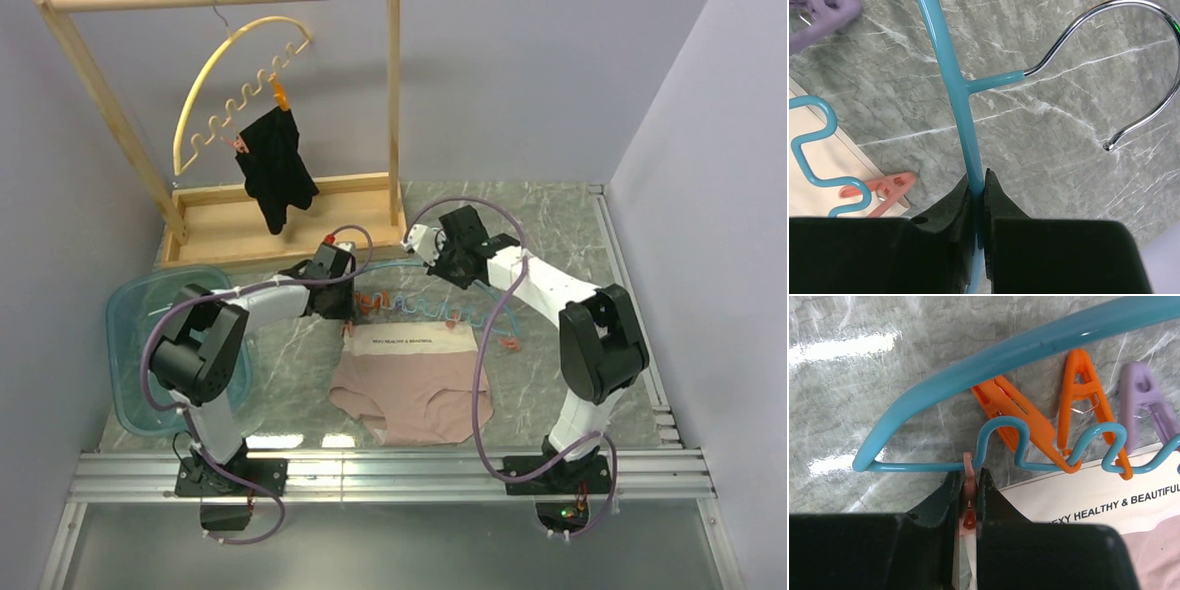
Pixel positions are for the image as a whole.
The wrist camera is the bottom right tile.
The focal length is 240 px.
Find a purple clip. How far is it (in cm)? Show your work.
Pixel: (1146, 400)
Edge pixels: (1120, 411), (1164, 398)
Size in pixels = sqrt((1164 - 1120)^2 + (411 - 398)^2) = 46 px
True size: about 3.0 cm
Depth = focal length * true size / size in pixels = 240 * 3.0 / 46 = 15.7 cm
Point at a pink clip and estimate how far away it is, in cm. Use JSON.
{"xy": [968, 473], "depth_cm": 12.6}
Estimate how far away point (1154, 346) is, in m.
0.157
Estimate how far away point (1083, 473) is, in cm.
17.6
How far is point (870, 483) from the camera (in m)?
0.143
